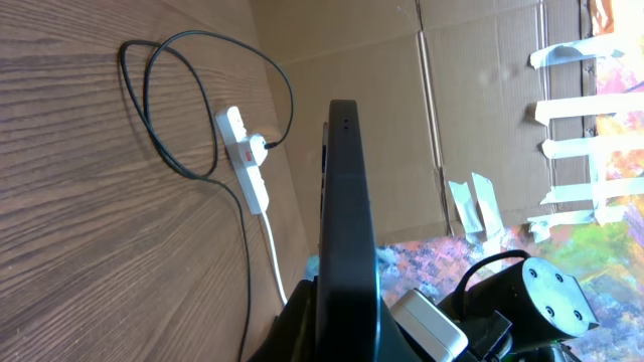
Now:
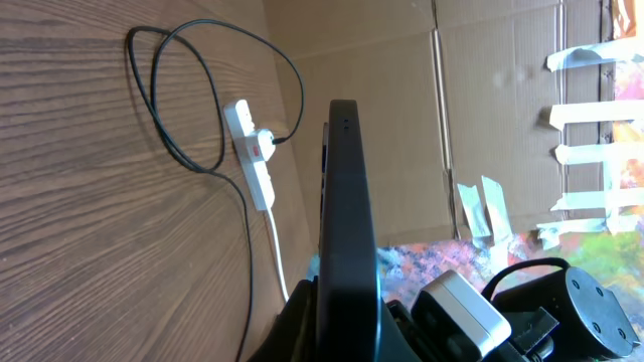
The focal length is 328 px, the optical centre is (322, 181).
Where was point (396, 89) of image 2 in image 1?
[385, 91]
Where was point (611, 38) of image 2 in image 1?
[590, 35]
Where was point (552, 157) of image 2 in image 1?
[540, 152]
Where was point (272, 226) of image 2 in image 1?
[267, 229]
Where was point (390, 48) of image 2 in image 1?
[378, 51]
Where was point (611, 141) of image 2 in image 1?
[595, 134]
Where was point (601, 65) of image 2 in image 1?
[582, 61]
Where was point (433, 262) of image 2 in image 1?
[428, 259]
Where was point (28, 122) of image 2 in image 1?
[28, 136]
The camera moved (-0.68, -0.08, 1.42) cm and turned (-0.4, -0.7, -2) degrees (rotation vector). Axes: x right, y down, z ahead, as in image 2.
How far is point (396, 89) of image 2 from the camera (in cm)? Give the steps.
Match in image 1: (385, 91)
Lens distortion: small
Without the rotation = (385, 91) rotated by (0.4, 0.7, 2) degrees = (392, 91)
Disparity in x = 392 - 396 = -4 px, too small to triangulate
Depth by eye: about 90.9 cm
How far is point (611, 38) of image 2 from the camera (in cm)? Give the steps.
Match in image 1: (590, 35)
Lens distortion: small
Without the rotation = (590, 35) rotated by (0.4, 0.7, 2) degrees = (603, 40)
Disparity in x = 603 - 611 = -8 px, too small to triangulate
Depth by eye: about 81.8 cm
